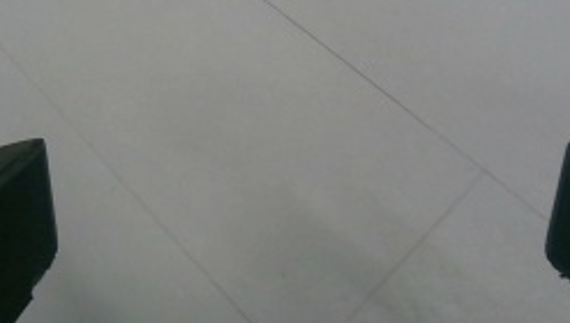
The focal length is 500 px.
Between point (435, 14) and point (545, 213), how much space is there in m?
0.084

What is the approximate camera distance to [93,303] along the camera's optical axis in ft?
0.564

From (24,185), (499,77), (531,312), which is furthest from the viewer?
(499,77)

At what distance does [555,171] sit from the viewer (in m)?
0.177

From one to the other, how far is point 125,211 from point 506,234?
131 mm

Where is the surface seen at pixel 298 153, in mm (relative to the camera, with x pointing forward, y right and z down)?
(184, 5, -3)

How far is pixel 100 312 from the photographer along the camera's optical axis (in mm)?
171

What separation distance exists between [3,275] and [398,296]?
4.93 inches

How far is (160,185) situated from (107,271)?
0.115 feet

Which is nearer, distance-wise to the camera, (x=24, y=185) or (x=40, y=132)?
(x=24, y=185)

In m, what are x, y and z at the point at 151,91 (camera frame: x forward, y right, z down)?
(0.196, -0.053, -0.028)

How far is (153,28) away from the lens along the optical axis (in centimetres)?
20.5

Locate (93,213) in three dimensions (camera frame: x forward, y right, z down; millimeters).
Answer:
(182, -71, 19)

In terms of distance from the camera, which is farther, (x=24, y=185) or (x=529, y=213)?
(x=529, y=213)

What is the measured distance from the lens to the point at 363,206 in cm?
17.7

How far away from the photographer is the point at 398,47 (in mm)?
196

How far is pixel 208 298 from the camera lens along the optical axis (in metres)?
0.171

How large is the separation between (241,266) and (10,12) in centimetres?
15.3

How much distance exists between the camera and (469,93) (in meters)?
0.188

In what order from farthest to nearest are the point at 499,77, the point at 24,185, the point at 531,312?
the point at 499,77 > the point at 531,312 > the point at 24,185

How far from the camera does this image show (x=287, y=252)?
0.174 metres

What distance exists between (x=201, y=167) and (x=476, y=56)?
0.366 ft
